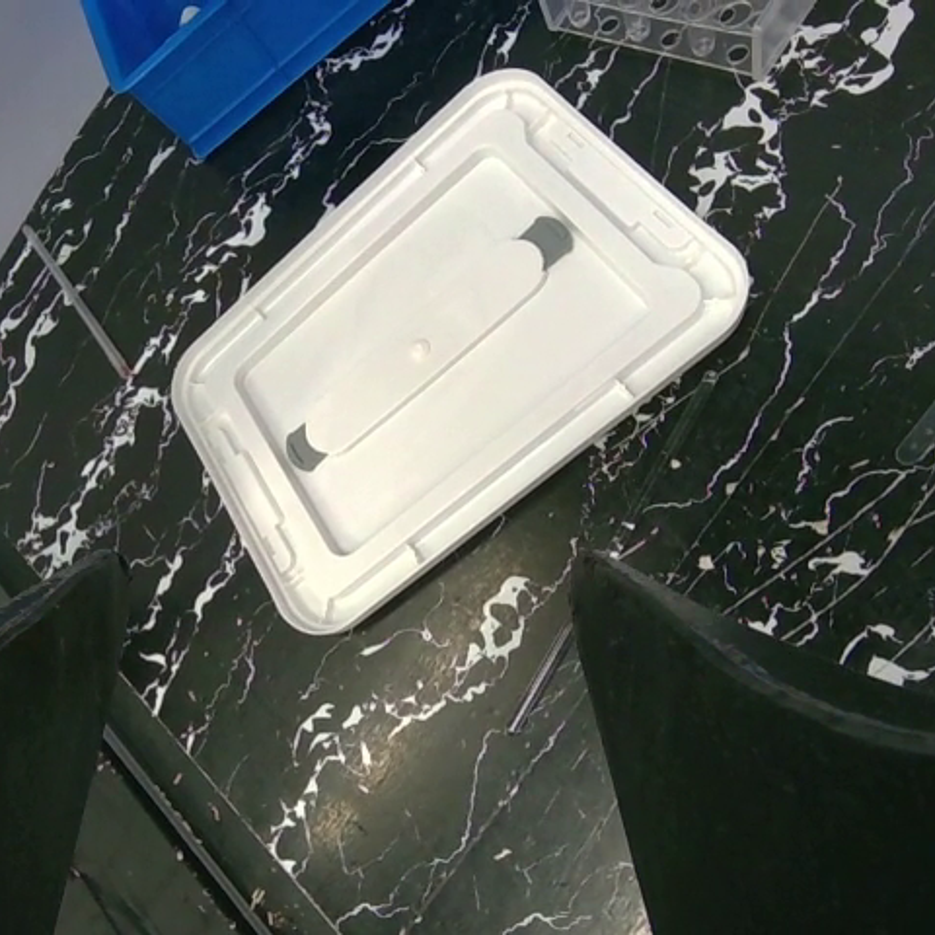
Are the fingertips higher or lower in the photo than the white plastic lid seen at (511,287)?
lower
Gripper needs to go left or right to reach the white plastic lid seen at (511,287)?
right
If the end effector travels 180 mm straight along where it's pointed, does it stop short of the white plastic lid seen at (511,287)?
yes
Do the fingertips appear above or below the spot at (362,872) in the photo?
above
